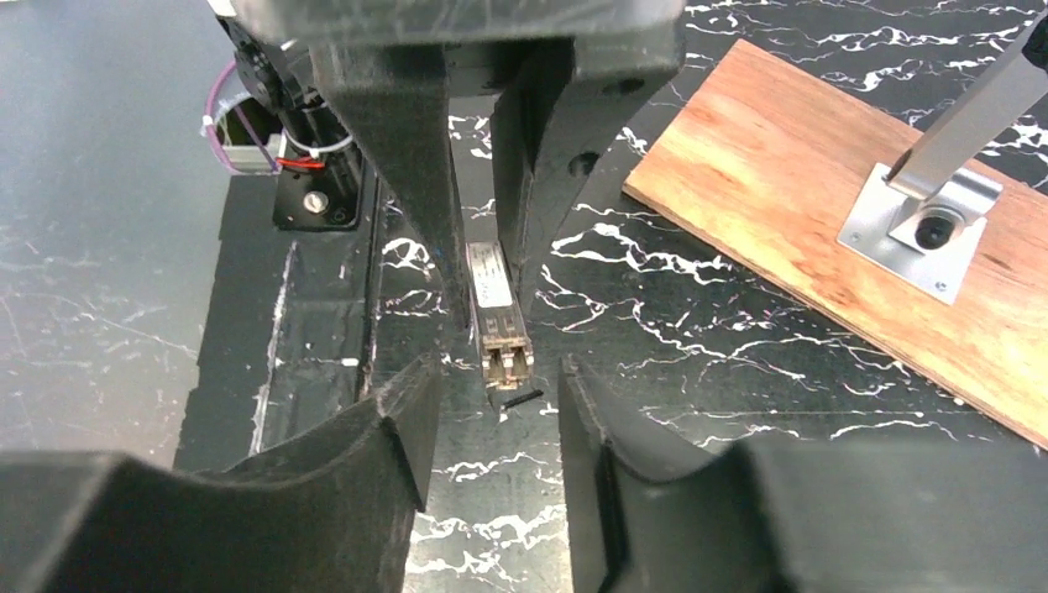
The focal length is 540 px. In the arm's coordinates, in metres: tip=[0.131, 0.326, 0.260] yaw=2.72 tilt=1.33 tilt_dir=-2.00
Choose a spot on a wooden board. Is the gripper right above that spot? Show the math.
Wooden board: at (752, 173)
Going straight down, the gripper lands at: (496, 365)
Offset right in the image ≈ 0.217 m
Offset up in the image ≈ 0.253 m
Image right, in the arm's axes = (cos(yaw), sin(yaw)) = (cos(2.72), sin(2.72)) = (-0.912, 0.409)
Image up, in the arm's axes = (-sin(yaw), cos(yaw)) = (-0.409, -0.912)
Move = offset right × image right + offset up × image up = 0.217 × (-0.912, 0.409) + 0.253 × (-0.409, -0.912) = (-0.301, -0.142) m
Goal = tip + move = (0.131, 0.326) + (-0.301, -0.142) = (-0.170, 0.184) m
Distance to move = √((-0.301)² + (-0.142)²) = 0.333 m
Lined up (within 0.02 m)? 0.333 ≥ 0.02, so no
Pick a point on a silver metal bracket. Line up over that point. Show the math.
Silver metal bracket: at (879, 231)
Going straight down, the gripper lands at: (496, 365)
Offset right in the image ≈ 0.314 m
Offset up in the image ≈ 0.194 m
Image right, in the arm's axes = (cos(yaw), sin(yaw)) = (cos(2.72), sin(2.72)) = (-0.912, 0.409)
Image up, in the arm's axes = (-sin(yaw), cos(yaw)) = (-0.409, -0.912)
Move = offset right × image right + offset up × image up = 0.314 × (-0.912, 0.409) + 0.194 × (-0.409, -0.912) = (-0.366, -0.049) m
Goal = tip + move = (0.131, 0.326) + (-0.366, -0.049) = (-0.235, 0.277) m
Distance to move = √((-0.366)² + (-0.049)²) = 0.369 m
Lined up to begin with (within 0.02 m)? 0.369 ≥ 0.02, so no
